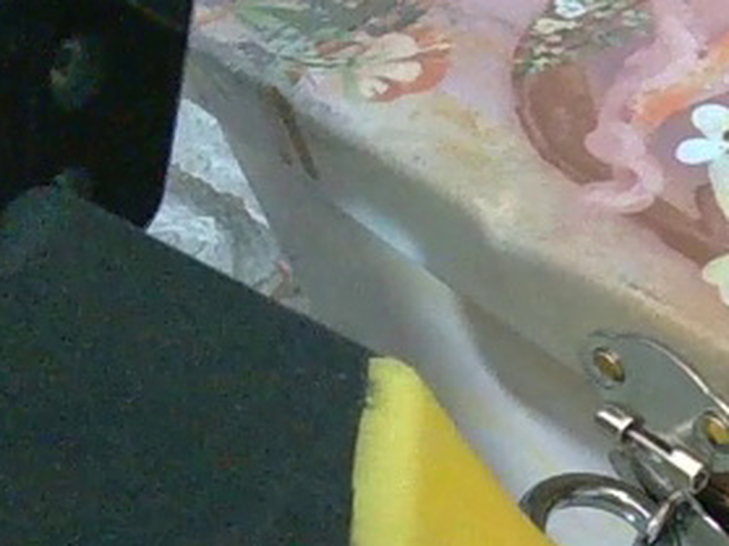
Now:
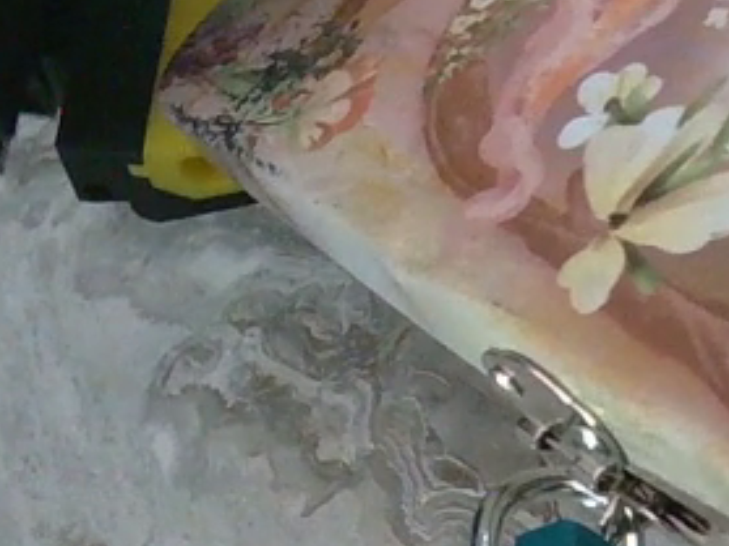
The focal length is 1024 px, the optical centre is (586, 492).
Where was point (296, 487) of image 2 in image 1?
hidden
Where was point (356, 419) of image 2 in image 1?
hidden
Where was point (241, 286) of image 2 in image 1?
hidden
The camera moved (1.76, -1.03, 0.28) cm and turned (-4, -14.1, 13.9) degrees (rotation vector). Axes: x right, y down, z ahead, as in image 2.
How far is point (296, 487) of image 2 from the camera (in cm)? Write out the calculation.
Match in image 1: hidden, so can't triangulate
Estimated depth ~ 24.6 cm
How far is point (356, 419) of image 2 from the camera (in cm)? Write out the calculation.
Match in image 1: hidden, so can't triangulate
Estimated depth ~ 24.7 cm
